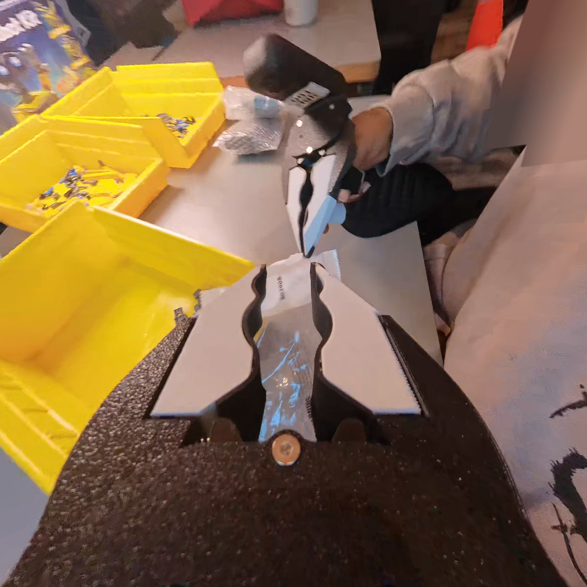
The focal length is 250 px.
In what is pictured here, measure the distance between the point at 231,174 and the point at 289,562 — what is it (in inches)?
20.96

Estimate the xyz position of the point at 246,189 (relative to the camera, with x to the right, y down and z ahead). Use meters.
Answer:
(-0.087, -0.192, 0.453)

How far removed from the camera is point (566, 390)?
15.4 centimetres

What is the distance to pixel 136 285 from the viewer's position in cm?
37.0

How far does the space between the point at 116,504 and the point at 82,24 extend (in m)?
1.010

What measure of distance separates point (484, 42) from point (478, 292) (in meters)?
1.776

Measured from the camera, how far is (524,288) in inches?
7.25

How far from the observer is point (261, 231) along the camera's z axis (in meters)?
0.395

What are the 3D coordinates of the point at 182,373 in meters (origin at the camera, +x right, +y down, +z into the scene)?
(-0.033, 0.024, 0.073)

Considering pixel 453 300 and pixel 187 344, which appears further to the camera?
pixel 453 300

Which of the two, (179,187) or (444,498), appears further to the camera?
(179,187)

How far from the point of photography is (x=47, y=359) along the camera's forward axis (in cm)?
32.7

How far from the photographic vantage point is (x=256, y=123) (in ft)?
1.559

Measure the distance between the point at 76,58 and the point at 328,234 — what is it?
662 millimetres

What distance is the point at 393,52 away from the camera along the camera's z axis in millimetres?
794

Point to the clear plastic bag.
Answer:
(287,333)

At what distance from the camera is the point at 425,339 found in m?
0.280

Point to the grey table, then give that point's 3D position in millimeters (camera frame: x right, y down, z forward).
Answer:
[228,203], at (-115, -160, 438)

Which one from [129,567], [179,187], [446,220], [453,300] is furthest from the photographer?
[179,187]
